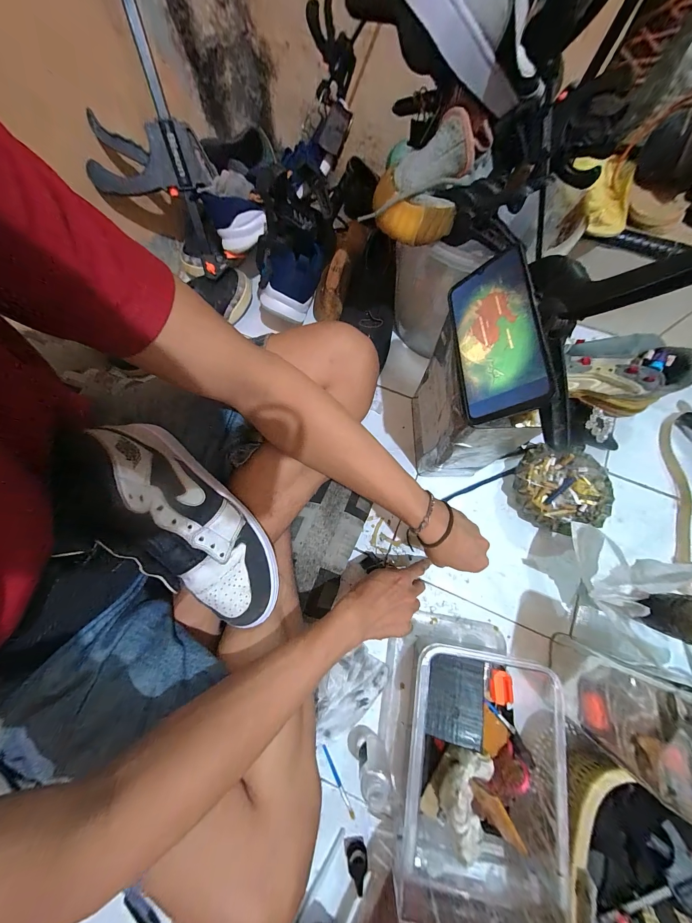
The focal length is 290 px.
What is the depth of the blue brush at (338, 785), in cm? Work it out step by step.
Edge pixels: (322, 743), (354, 820)
Real size across the view: about 11.5 cm
Apparent size = sqrt((354 - 322)^2 + (820 - 743)^2) = 83 px
Distance = focal length * real size / apparent size = 290 * 11.5 / 83 = 40.2 cm
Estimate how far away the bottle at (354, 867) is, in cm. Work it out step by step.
Edge pixels: (349, 837), (361, 897)
Real size across the view: about 7.9 cm
Apparent size = sqrt((361 - 349)^2 + (897 - 837)^2) = 61 px
Distance = focal length * real size / apparent size = 290 * 7.9 / 61 = 37.6 cm
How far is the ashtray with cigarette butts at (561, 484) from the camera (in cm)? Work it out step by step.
Edge pixels: (508, 496), (614, 496)
Real size across the view: about 17.8 cm
Apparent size = 614 - 508 = 106 px
Distance = focal length * real size / apparent size = 290 * 17.8 / 106 = 48.7 cm
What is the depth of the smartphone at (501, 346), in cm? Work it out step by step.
Edge pixels: (492, 256), (528, 411)
Real size across the view: about 15.8 cm
Apparent size = sqrt((528 - 492)^2 + (411 - 256)^2) = 159 px
Distance = focal length * real size / apparent size = 290 * 15.8 / 159 = 28.8 cm
